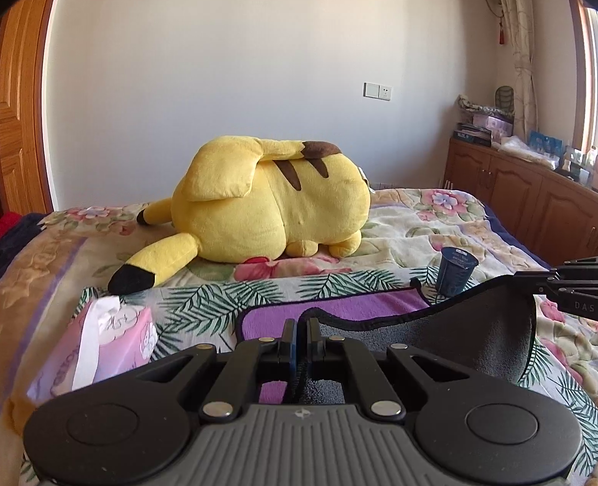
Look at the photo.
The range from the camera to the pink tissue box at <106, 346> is 20 centimeters.
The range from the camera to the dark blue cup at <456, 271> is 37 centimeters.
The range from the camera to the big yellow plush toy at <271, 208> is 47 centimeters.
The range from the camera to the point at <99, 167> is 118 centimeters.
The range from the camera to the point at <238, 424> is 5 centimeters.
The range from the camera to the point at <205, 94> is 117 centimeters.
